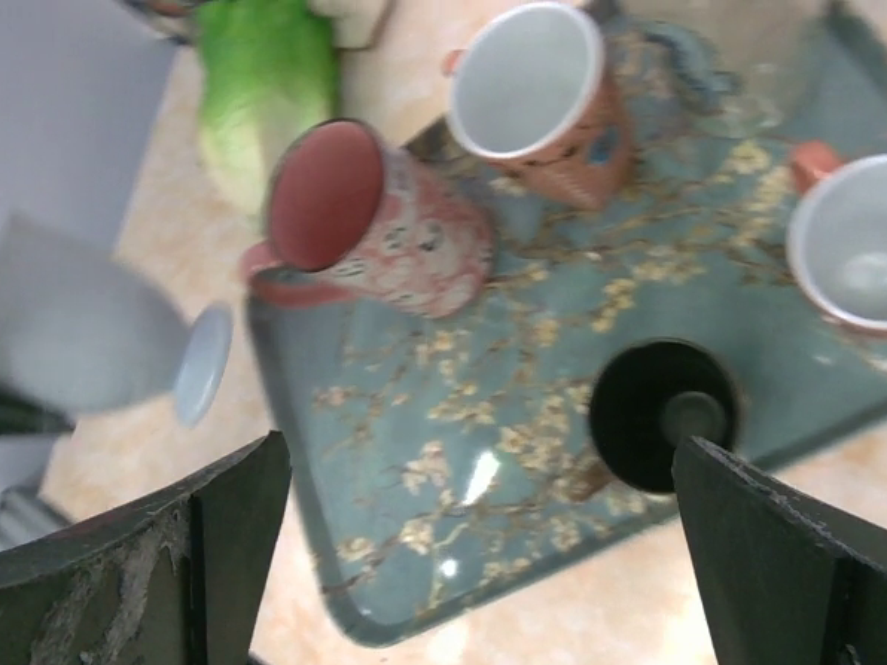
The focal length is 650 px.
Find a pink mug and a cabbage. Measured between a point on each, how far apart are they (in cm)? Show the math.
Pink mug: at (374, 231), depth ≈ 32.4 cm
Cabbage: at (264, 43), depth ≈ 45.1 cm
Offset across the image ≈ 19.0 cm
Depth offset = 45.1 − 32.4 = 12.7 cm
Total distance = √(offset across the image² + depth offset²) = √(19.0² + 12.7²) = 22.9 cm
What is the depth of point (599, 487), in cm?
36.9
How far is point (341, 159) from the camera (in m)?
0.362
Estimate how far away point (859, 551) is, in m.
0.083
